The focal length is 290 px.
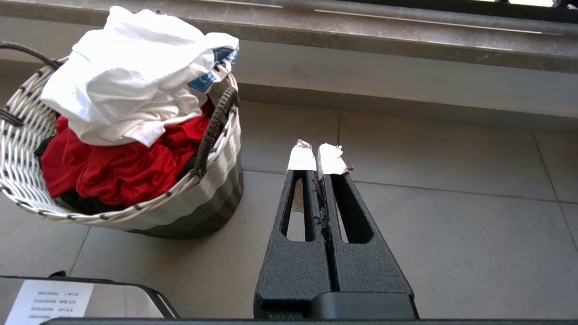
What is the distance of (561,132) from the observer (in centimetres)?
86.9

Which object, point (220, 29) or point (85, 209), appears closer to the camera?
point (85, 209)

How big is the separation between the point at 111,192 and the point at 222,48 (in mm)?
271

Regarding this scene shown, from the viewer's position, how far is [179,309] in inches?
25.94

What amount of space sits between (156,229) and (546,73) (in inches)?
38.21

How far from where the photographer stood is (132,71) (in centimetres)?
34.6

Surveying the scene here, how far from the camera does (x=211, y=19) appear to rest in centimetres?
69.0

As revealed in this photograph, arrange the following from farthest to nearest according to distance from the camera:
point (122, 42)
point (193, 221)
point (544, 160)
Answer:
point (544, 160), point (193, 221), point (122, 42)

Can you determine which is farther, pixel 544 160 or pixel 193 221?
pixel 544 160

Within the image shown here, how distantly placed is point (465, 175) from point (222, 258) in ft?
2.27

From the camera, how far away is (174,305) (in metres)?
0.66

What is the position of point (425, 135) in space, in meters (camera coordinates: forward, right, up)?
(0.874, 0.405, 0.083)

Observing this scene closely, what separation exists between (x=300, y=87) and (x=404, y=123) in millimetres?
330

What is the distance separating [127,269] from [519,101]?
112.4cm

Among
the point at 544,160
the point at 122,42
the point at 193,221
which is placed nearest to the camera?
the point at 122,42

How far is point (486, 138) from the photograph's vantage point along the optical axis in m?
0.88

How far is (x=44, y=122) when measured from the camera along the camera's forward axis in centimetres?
51.8

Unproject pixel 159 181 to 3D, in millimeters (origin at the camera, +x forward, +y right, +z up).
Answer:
(390, -171, -24)

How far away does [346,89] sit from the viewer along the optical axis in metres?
0.86

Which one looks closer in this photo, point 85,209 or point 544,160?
point 85,209

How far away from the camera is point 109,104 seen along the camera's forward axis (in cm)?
35.0

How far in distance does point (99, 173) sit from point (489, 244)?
2.796ft

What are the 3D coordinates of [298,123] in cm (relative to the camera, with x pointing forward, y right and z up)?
(89.4, 2.9, 12.1)
